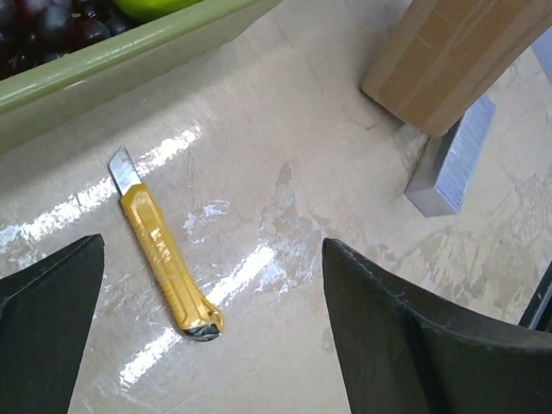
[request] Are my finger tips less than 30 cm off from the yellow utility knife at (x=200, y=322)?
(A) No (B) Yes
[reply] (B)
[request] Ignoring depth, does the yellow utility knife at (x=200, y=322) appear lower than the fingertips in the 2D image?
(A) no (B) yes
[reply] (B)
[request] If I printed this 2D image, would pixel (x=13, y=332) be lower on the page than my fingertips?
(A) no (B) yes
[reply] (B)
